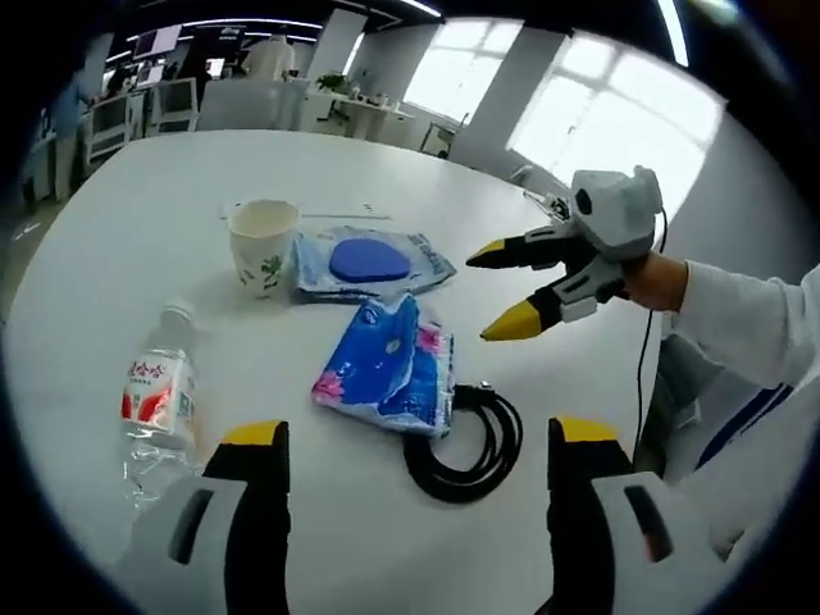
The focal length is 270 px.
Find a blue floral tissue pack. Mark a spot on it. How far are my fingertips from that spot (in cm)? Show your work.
Where the fingertips would meet: pixel (414, 409), depth ≈ 12.4 cm
Blue floral tissue pack: pixel (386, 377), depth ≈ 21.0 cm
Forward = object depth - fingertip depth = 21.0 - 12.4 = 8.6 cm
Right of the fingertips ≈ -2.4 cm
Down from the fingertips ≈ 0.7 cm
Distance = √(forward² + right² + down²) = √(8.6² + (-2.4)² + 0.7²) = 9.0 cm
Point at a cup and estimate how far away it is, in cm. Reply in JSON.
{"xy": [263, 224], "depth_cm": 21.5}
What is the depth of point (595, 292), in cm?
18.7
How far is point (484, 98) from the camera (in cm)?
235.4
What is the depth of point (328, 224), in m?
0.38
